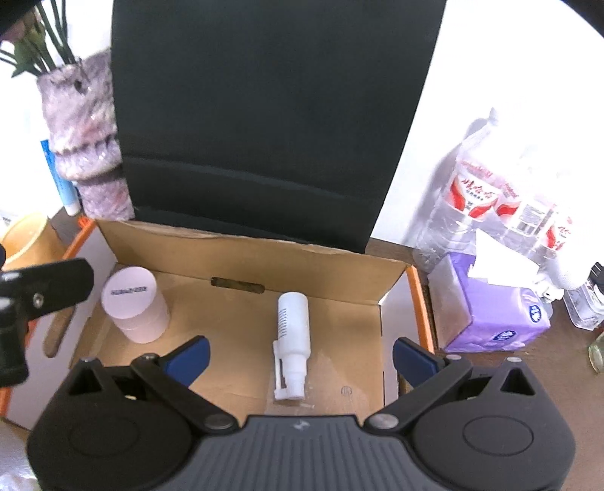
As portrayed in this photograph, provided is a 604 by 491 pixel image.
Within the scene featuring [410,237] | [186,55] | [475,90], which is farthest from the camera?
[410,237]

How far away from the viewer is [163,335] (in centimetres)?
24.6

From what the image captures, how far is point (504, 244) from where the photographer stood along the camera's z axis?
27.8 centimetres

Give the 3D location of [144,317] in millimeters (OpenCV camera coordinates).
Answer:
(-134, 38, 210)

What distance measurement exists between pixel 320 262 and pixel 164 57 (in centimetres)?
22.5

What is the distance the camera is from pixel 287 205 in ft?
0.766

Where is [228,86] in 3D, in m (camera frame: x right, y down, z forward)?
(-0.052, -0.133, 0.164)

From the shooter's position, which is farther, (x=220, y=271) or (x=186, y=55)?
(x=220, y=271)

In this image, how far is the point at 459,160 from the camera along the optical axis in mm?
247

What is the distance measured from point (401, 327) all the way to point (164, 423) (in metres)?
0.225

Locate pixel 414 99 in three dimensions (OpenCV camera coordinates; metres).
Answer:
(0.072, -0.111, 0.145)

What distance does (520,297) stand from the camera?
0.792 feet

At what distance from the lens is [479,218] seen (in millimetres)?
264

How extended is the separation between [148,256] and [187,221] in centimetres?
6.0

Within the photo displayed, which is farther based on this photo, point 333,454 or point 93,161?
point 93,161

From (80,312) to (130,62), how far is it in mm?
245

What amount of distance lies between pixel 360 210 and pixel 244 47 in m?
0.155

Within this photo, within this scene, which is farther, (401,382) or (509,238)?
(509,238)

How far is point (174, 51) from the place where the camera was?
0.144 meters

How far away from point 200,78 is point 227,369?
243 mm

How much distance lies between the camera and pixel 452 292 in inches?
10.50

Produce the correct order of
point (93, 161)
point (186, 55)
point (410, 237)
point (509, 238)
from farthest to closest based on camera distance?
point (410, 237) → point (509, 238) → point (93, 161) → point (186, 55)

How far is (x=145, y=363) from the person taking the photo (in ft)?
0.257
